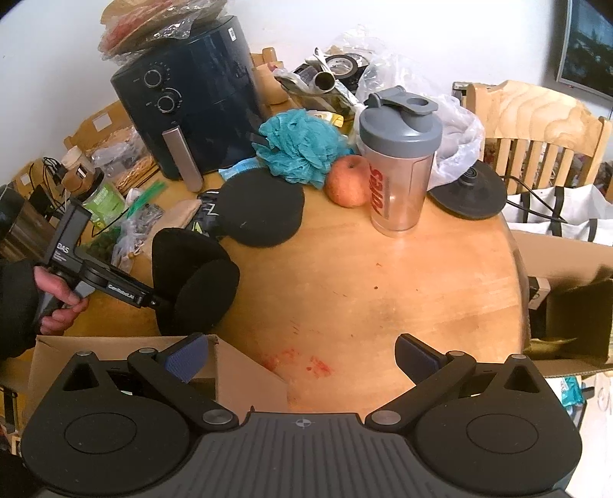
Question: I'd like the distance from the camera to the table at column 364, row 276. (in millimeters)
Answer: 374 millimeters.

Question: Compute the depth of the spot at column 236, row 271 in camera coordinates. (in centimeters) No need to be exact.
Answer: 37 centimeters or so.

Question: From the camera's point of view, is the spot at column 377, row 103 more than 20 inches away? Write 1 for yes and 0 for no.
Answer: 0

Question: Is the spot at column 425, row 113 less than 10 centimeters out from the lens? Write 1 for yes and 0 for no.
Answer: 0

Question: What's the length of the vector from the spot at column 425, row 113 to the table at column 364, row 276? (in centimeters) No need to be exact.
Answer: I get 22 centimeters.

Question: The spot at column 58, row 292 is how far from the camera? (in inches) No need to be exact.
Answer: Looks like 9 inches.

